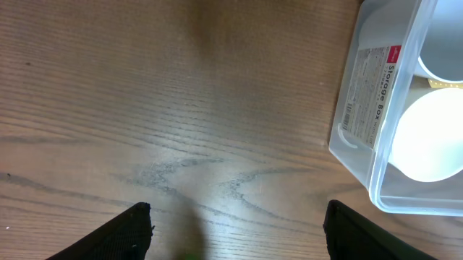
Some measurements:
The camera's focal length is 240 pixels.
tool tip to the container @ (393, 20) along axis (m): 0.13
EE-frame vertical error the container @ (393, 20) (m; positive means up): 0.07
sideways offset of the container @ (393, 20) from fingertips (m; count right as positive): 0.12
